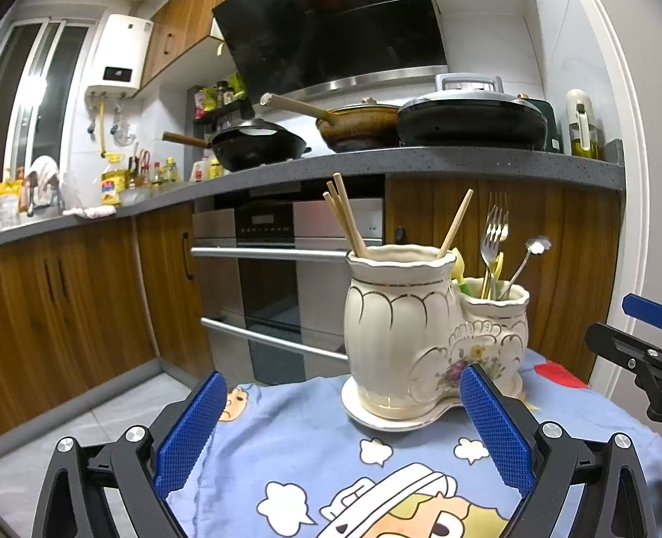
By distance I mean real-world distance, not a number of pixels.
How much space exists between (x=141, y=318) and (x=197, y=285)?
1.648 feet

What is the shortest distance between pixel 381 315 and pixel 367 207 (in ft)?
1.22

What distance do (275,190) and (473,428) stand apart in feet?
2.40

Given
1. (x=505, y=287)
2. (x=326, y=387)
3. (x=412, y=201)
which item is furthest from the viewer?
(x=412, y=201)

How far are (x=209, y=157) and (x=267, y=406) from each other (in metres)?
1.60

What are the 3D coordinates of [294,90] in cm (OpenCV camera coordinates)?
(-16.9, -79.1, 111.2)

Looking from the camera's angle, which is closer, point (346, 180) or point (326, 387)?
point (326, 387)

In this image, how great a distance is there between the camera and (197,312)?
0.89m

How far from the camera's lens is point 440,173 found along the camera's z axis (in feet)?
1.45

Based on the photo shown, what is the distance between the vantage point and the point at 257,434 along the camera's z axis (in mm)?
219

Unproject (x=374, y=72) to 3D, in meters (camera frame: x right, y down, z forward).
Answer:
(0.157, -0.757, 0.933)

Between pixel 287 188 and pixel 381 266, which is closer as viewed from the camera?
pixel 381 266

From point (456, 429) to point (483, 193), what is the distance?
37.2 centimetres

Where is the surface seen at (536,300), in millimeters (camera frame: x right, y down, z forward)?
(352, 48, 409)

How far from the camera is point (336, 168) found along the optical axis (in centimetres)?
52.3

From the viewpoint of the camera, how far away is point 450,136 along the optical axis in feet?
1.36

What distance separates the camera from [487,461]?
0.17m

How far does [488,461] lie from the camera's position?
17.2 cm

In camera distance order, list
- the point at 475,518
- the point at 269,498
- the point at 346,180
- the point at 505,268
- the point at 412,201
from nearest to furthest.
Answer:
the point at 475,518 → the point at 269,498 → the point at 505,268 → the point at 412,201 → the point at 346,180

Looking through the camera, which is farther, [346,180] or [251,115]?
[251,115]

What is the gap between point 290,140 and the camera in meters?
0.99

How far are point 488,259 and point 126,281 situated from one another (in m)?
1.28

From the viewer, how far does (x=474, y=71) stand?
805 millimetres
